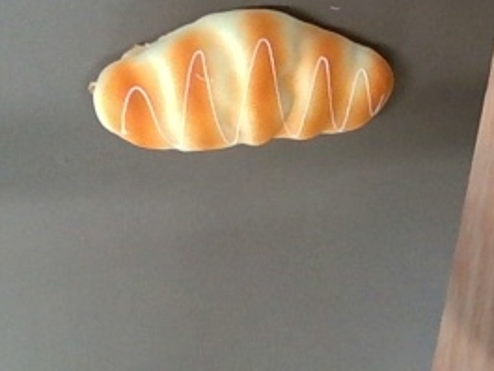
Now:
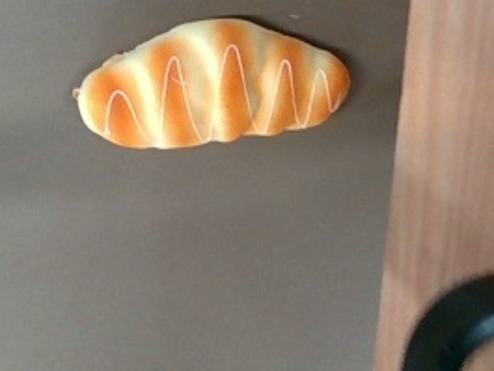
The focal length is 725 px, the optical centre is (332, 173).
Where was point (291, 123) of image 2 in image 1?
[327, 127]
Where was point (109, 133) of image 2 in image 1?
[125, 132]
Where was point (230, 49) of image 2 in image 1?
[261, 43]
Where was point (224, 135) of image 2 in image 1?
[252, 138]
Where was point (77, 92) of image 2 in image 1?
[93, 86]
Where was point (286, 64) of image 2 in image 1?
[323, 61]
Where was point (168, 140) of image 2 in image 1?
[190, 142]
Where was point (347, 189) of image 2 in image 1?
[386, 198]
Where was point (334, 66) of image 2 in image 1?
[377, 64]
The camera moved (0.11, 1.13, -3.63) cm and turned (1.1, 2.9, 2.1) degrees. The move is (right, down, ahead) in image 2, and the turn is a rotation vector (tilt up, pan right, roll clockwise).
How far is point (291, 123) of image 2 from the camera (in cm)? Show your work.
Same point in image 1: (327, 127)
Lens distortion: small
Corrected for the turn = (327, 127) rotated by (-1.1, -2.9, -2.1) degrees = (289, 142)
Shift in y = 142 - 123 = 19 px
Pixels from centre = 142 - 173 = -31 px
Depth = (focal length * move down - pixels from centre * move ahead) / shift = (725 * 1.13 - (-31) * (-3.63)) / 19 = (819.25 - 112.53) / 19 = 706.72 / 19 = 37.2 cm
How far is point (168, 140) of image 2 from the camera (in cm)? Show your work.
Same point in image 1: (190, 142)
Lens distortion: small
Corrected for the turn = (190, 142) rotated by (-1.1, -2.9, -2.1) degrees = (151, 162)
Shift in y = 162 - 140 = 22 px
Pixels from centre = 162 - 173 = -11 px
Depth = (focal length * move down - pixels from centre * move ahead) / shift = (725 * 1.13 - (-11) * (-3.63)) / 22 = (819.25 - 39.93) / 22 = 779.32 / 22 = 35.4 cm
